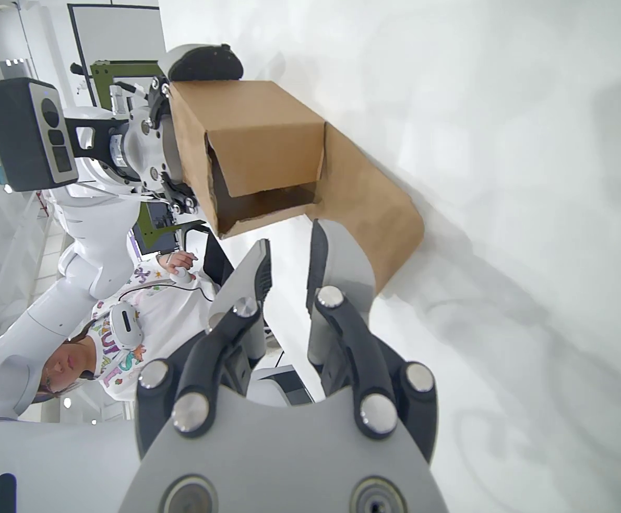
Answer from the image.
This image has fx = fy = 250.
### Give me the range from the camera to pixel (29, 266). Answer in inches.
Its depth is about 171.0 inches.

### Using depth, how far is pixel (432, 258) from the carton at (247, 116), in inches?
I get 5.1 inches.

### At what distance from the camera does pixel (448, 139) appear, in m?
About 0.101 metres.

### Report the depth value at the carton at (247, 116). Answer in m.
Estimated at 0.139 metres.

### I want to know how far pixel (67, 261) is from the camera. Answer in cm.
Depth: 44.2 centimetres.

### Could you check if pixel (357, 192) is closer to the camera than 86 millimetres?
no

